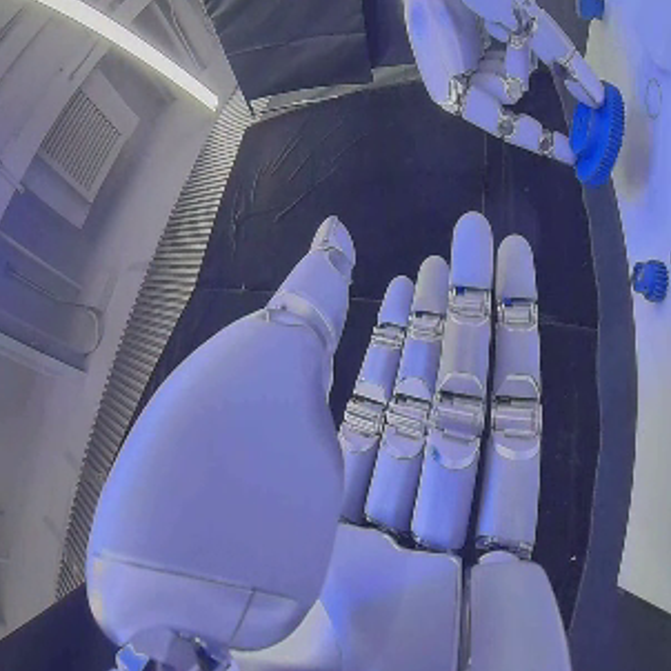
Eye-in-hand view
the spot at pixel column 69, row 187 depth estimate (feet) = 4.0
the spot at pixel column 185, row 323 distance from viewpoint (feet) = 3.5
farthest of the spot at pixel column 316, row 167 and the spot at pixel column 103, row 307 = spot at pixel column 103, row 307
which nearer the spot at pixel column 309, row 156 vs the spot at pixel column 187, row 21 = spot at pixel column 309, row 156
